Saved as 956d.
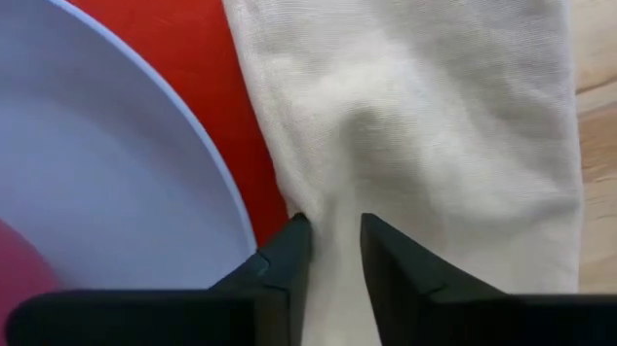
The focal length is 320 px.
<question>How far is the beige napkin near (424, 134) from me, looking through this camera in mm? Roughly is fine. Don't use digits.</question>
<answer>One hundred twenty-two millimetres</answer>
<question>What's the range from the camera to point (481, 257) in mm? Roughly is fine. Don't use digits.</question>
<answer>One hundred thirty-six millimetres</answer>
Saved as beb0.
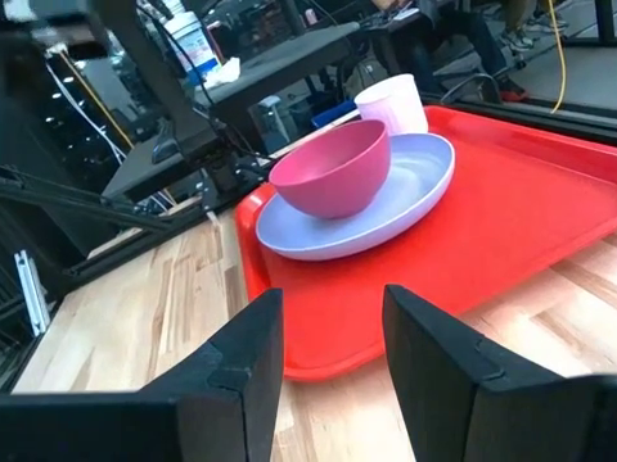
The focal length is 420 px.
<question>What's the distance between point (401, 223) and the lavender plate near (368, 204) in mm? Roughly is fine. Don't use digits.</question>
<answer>Seventy-eight millimetres</answer>
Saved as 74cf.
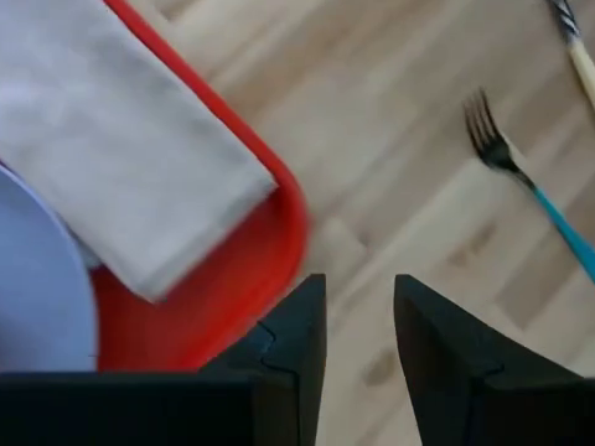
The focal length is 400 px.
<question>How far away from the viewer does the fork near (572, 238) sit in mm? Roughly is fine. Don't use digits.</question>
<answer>Three hundred thirteen millimetres</answer>
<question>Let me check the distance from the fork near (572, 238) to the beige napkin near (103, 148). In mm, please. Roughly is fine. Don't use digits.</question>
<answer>Three hundred sixty-three millimetres</answer>
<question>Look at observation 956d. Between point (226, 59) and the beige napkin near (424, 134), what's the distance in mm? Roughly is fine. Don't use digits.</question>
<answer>Eighty-six millimetres</answer>
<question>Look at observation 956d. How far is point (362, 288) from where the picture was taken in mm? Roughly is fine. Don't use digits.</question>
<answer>One hundred twenty-eight millimetres</answer>
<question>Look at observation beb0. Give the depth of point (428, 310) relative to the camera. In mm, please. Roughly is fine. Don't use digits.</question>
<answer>Eighty-seven millimetres</answer>
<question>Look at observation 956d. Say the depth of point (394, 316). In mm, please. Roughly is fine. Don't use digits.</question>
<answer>Seventy-four millimetres</answer>
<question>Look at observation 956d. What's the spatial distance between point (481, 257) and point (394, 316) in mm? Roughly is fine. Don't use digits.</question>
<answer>Eighty-three millimetres</answer>
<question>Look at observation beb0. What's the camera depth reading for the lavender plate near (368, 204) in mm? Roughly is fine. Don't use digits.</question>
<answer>Four hundred seventy-nine millimetres</answer>
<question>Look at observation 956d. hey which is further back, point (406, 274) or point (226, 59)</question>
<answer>Point (226, 59)</answer>
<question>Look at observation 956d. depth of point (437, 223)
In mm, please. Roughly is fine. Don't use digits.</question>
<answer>One hundred twenty-nine millimetres</answer>
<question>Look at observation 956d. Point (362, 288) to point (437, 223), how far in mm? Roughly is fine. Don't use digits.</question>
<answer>Forty-one millimetres</answer>
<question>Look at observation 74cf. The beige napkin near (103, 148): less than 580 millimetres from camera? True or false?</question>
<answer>True</answer>
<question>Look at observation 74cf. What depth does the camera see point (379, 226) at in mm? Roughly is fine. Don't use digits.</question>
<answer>Three hundred three millimetres</answer>
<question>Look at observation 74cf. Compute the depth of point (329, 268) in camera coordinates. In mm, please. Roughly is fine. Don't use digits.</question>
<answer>Three hundred millimetres</answer>
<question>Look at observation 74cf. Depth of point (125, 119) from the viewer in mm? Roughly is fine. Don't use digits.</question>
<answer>Two hundred seventy-nine millimetres</answer>
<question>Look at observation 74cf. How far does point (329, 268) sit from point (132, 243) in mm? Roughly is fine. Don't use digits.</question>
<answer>One hundred thirty-seven millimetres</answer>
